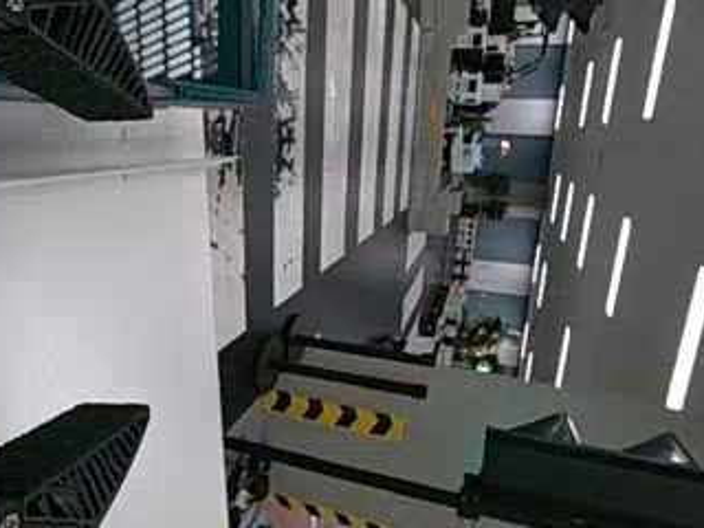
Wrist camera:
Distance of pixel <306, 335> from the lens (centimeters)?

approximately 300 centimeters

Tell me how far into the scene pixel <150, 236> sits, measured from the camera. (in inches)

approximately 20 inches

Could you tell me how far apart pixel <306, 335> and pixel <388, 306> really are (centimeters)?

approximately 314 centimeters

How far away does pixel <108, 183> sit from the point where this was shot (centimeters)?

approximately 44 centimeters

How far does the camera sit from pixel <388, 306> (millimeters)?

approximately 6052 millimeters

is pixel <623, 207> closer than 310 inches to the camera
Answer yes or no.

yes

